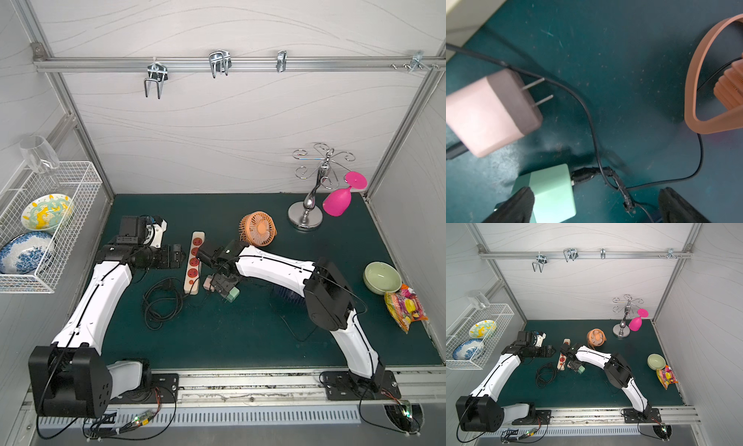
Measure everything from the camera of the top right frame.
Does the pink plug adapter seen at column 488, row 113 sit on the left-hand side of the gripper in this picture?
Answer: Yep
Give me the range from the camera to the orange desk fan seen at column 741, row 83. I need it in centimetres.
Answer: 12.7 cm
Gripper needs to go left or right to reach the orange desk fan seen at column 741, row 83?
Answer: Right
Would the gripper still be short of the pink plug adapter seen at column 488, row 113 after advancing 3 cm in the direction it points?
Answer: Nope
